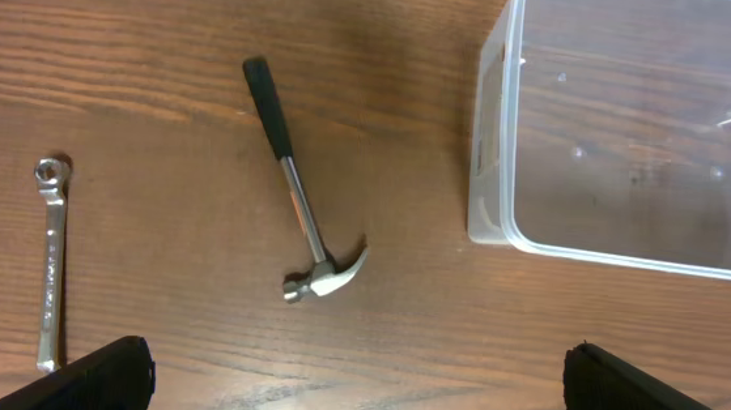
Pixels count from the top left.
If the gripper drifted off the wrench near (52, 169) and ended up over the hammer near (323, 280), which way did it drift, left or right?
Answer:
Right
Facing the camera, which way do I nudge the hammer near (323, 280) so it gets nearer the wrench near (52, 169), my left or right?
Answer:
Right
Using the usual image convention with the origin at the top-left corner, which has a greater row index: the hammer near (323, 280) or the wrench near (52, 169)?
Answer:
The hammer
